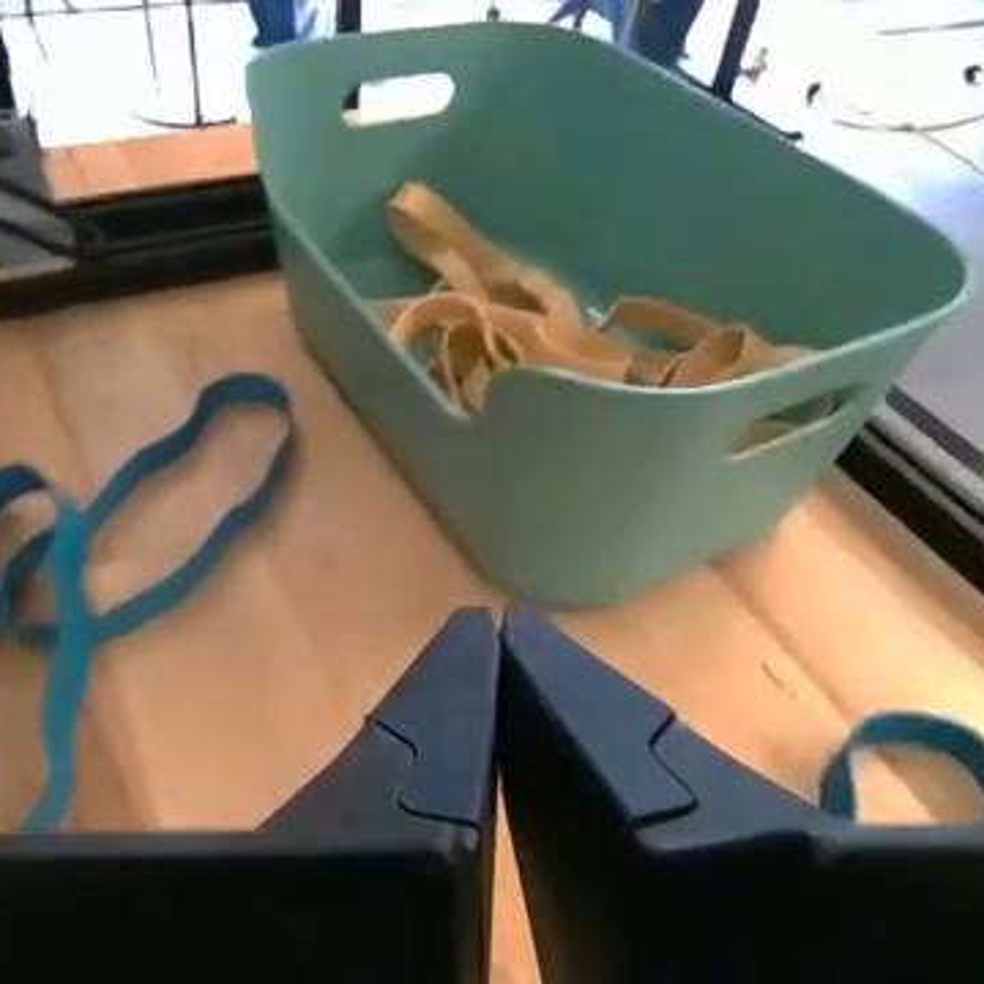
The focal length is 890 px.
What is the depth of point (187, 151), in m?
0.571
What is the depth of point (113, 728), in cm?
28.2
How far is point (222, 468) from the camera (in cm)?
37.0
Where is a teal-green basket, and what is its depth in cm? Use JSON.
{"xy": [589, 487], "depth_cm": 27.0}
